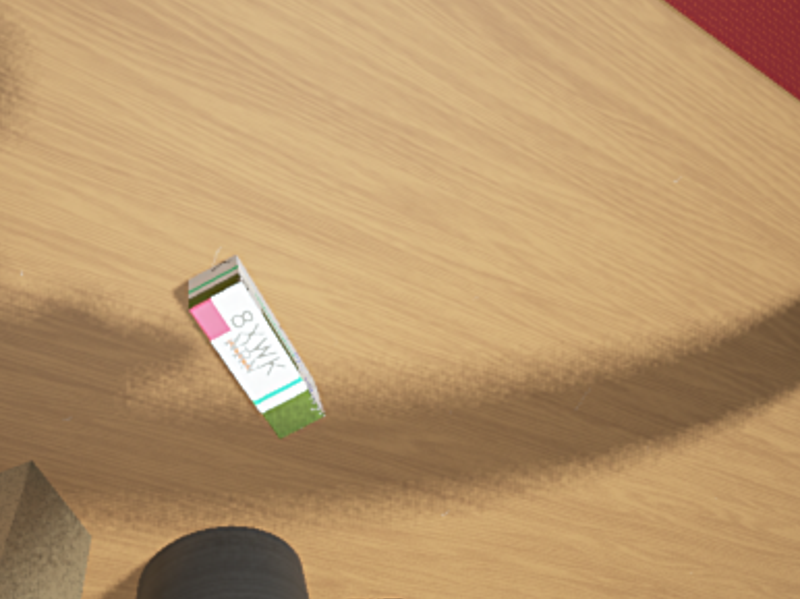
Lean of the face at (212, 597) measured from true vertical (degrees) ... 1°
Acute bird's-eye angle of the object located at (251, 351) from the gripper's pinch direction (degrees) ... 65°
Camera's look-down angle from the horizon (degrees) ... 59°
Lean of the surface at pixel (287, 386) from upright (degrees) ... 89°
